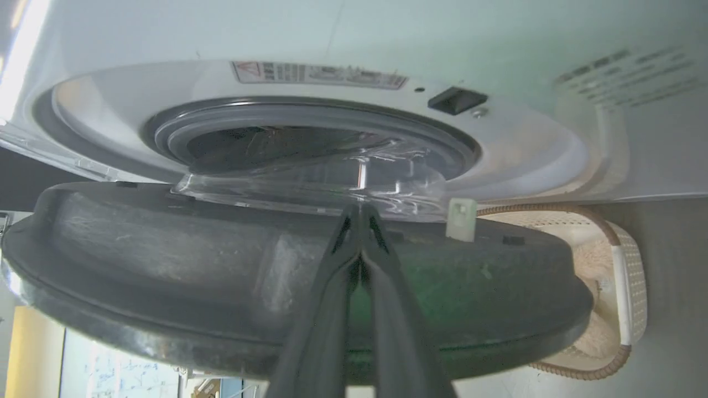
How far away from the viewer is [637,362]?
1.262 ft

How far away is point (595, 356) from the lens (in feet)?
1.180

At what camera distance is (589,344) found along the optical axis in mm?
367

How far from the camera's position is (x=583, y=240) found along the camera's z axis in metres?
0.417

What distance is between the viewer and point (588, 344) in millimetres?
368

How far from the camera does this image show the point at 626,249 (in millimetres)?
325

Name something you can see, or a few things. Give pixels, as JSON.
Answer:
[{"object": "grey gasket", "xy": [177, 119]}]
